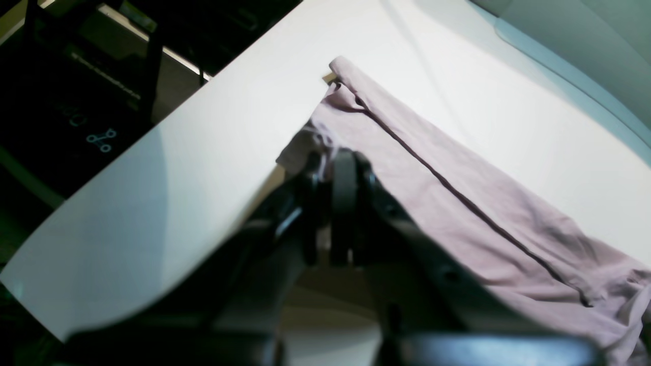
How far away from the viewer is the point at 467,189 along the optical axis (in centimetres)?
38.3

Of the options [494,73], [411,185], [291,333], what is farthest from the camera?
[494,73]

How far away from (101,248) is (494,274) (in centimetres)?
42.8

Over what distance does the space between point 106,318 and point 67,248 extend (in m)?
0.076

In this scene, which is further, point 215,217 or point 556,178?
point 556,178

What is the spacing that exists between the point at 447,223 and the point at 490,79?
0.320 m

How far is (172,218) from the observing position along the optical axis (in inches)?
11.12

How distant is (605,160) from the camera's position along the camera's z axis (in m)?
0.483

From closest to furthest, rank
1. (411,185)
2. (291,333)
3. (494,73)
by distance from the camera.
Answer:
(291,333), (411,185), (494,73)

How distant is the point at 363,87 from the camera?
0.417 m

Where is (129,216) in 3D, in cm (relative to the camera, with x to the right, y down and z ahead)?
(-20.1, 3.0, 27.4)

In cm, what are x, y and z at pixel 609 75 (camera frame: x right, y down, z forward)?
(57.0, -22.7, 55.4)

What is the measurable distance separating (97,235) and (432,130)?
42.8cm

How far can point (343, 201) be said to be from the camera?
96 millimetres

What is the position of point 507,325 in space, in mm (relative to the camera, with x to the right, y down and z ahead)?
(32, 26, 50)

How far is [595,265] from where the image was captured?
0.381m

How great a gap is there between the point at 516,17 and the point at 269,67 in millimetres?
531

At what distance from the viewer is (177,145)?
12.38 inches

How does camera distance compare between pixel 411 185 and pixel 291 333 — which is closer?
pixel 291 333

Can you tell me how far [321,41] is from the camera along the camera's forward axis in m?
0.439

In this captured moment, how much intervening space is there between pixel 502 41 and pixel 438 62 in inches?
7.85

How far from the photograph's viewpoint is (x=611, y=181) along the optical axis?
0.464 m
